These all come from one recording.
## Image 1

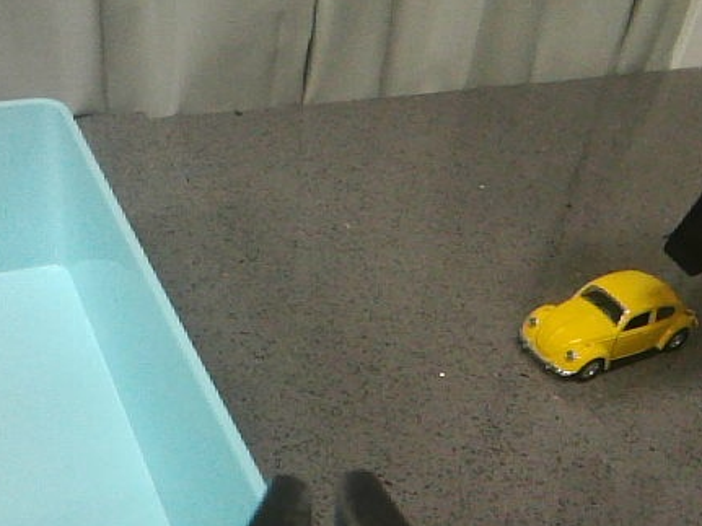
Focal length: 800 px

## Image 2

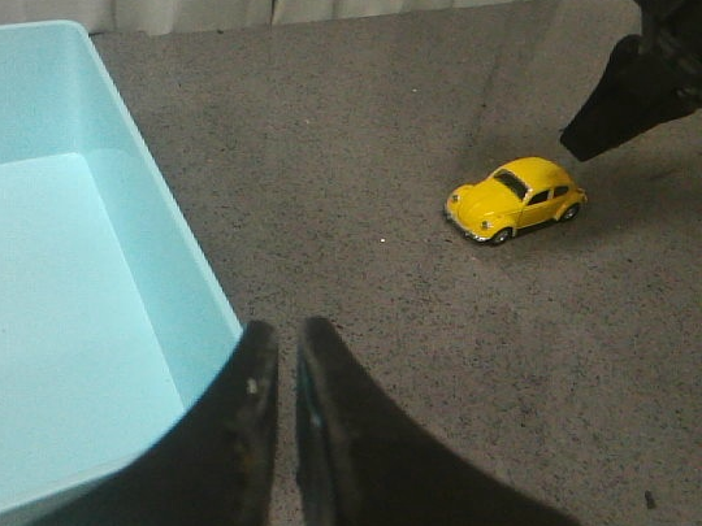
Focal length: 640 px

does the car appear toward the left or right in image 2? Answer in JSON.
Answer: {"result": "right"}
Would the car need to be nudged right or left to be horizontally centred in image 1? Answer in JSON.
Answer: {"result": "left"}
